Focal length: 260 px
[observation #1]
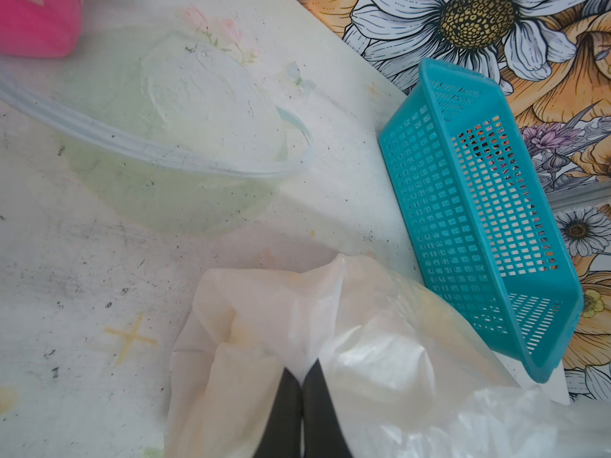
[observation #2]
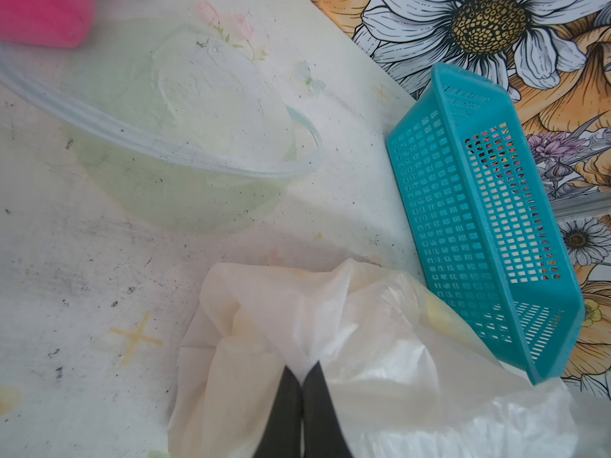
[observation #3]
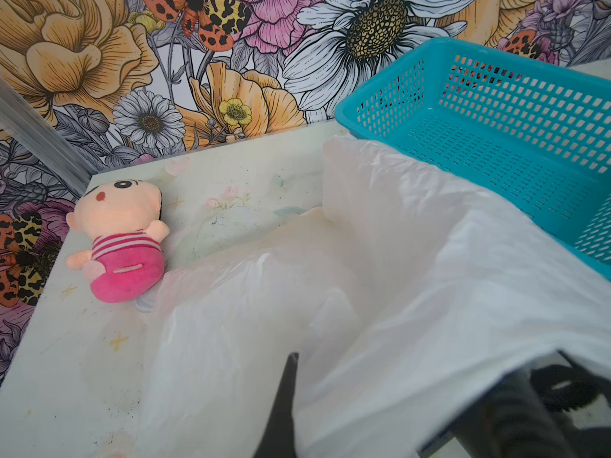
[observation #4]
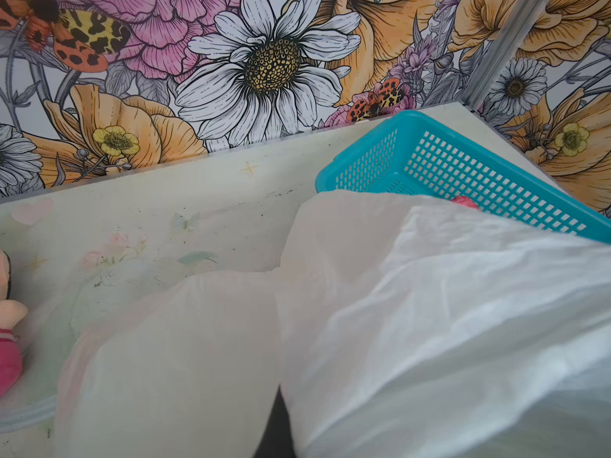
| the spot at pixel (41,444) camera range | 0.264 metres |
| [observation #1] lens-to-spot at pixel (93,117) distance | 0.197 metres |
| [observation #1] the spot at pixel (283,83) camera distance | 0.315 metres |
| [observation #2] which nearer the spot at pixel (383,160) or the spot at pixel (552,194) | the spot at pixel (383,160) |
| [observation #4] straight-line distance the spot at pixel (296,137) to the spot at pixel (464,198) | 0.339 metres |
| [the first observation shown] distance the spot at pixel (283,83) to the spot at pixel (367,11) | 0.205 metres |
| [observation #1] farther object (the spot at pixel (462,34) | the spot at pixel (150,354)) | the spot at pixel (462,34) |
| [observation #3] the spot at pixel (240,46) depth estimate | 0.429 metres |
